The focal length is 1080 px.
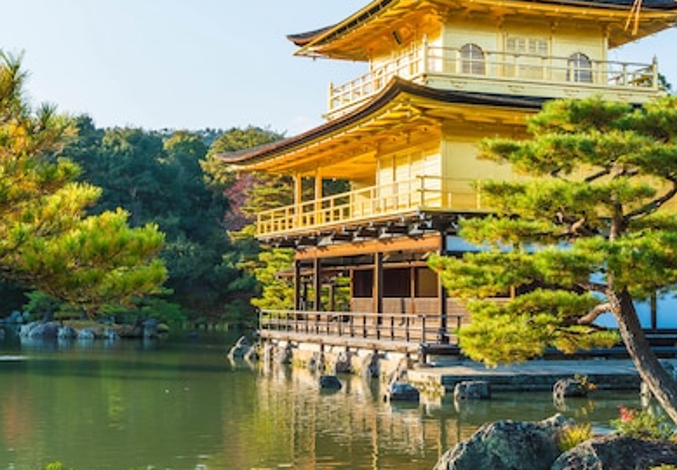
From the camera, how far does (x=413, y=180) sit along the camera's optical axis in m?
20.0

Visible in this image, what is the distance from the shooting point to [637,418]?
11.8 m

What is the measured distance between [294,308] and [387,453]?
16660 millimetres

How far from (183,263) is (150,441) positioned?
31.8 metres

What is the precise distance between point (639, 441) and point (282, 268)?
2366 centimetres

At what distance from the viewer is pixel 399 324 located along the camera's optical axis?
70.6ft

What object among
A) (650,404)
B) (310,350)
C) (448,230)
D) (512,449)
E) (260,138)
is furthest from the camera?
(260,138)

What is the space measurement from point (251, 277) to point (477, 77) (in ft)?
76.1

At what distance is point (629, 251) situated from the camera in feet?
36.3

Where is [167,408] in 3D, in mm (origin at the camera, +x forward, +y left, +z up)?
(17208, 2701, -2739)

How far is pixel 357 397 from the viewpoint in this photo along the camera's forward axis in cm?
1832

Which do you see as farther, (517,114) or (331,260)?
(331,260)

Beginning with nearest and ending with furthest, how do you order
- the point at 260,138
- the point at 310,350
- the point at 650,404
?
the point at 650,404
the point at 310,350
the point at 260,138

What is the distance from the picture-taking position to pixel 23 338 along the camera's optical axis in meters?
38.2

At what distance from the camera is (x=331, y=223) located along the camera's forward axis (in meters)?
23.9

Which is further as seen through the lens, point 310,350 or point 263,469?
point 310,350

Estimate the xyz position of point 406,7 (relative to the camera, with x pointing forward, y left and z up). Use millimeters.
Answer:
(22542, -1419, 4748)

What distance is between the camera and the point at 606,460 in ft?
34.5

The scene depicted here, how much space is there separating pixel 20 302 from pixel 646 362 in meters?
41.0

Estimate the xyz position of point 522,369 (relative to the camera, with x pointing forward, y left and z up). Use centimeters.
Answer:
(1919, -324, -236)

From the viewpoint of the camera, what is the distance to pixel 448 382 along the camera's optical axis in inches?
710

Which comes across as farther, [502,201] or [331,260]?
[331,260]

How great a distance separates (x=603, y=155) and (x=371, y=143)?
1313 cm
